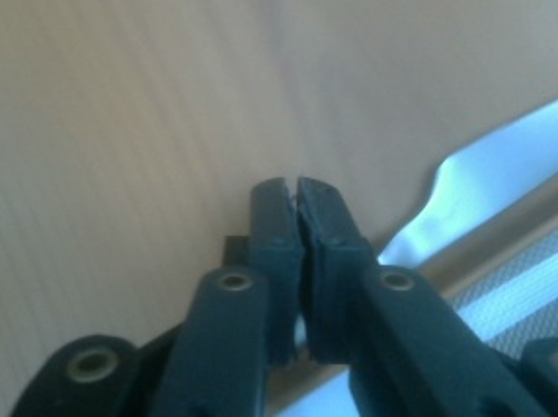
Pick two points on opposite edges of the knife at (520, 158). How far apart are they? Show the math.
Real size: about 2.2 cm
Edges: (500, 127), (538, 186)
Apparent size = sqrt((538 - 500)^2 + (186 - 127)^2) = 70 px
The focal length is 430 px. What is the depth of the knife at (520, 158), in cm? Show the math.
Distance = focal length * real size / apparent size = 430 * 2.2 / 70 = 13.5 cm
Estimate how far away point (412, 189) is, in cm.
13.0
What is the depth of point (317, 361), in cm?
7.9
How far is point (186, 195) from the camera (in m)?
0.124
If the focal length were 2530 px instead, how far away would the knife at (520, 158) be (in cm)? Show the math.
Distance = focal length * real size / apparent size = 2530 * 2.2 / 70 = 79.5 cm
